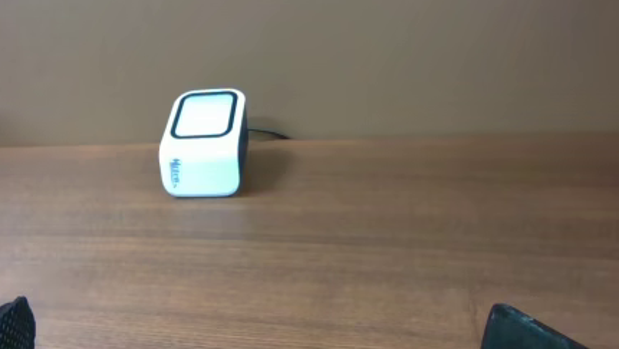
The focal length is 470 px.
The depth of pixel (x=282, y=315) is 14 in.
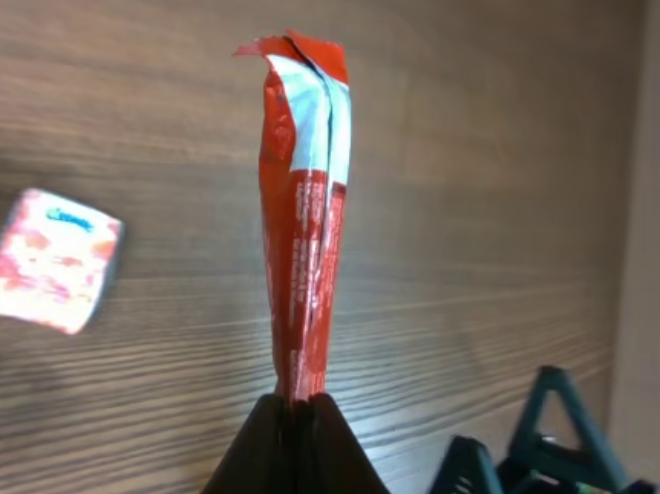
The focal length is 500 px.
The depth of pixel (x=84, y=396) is 12 in.
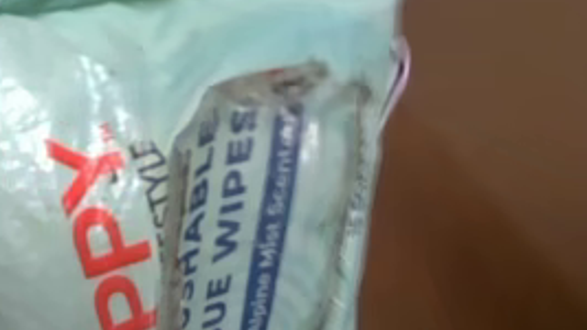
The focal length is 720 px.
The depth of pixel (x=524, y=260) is 36 in.
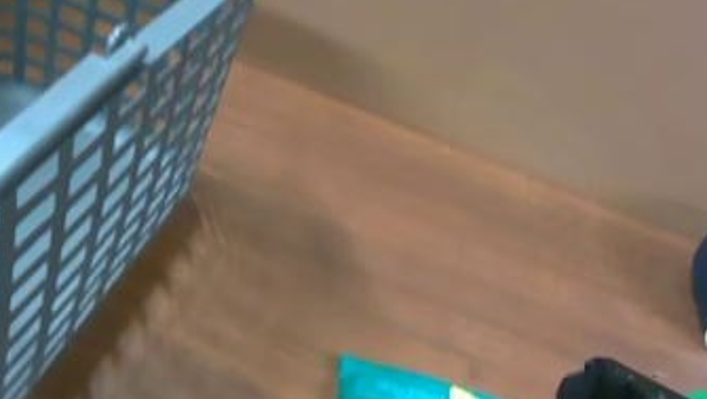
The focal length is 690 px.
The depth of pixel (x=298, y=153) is 27 in.
